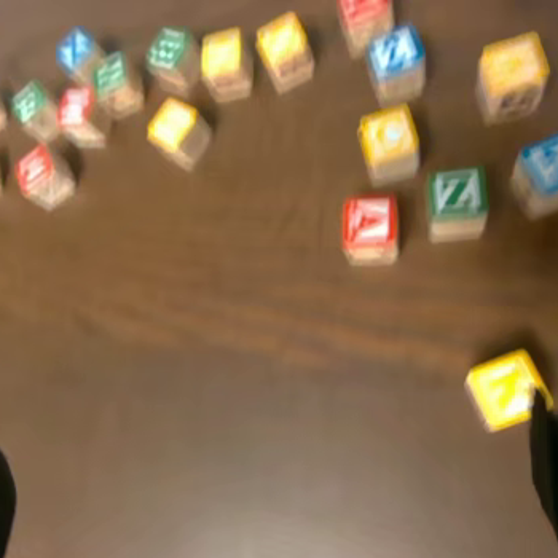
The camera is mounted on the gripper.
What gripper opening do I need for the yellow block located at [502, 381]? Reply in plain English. About 33 millimeters, judging by the image.
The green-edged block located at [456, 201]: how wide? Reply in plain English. I'd say 30 millimeters.
